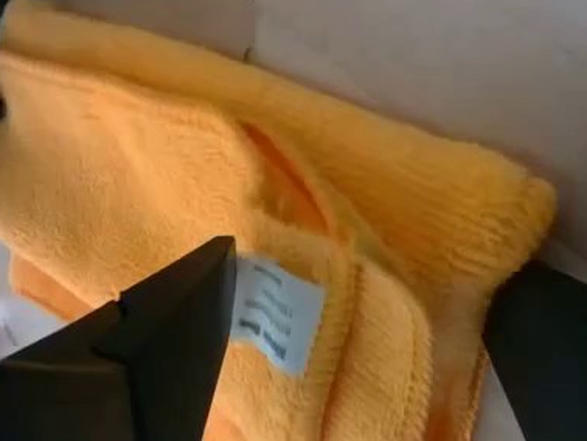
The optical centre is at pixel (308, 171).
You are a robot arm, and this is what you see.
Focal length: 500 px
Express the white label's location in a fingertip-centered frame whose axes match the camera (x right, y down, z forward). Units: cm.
(-1.7, 0.9, -0.1)

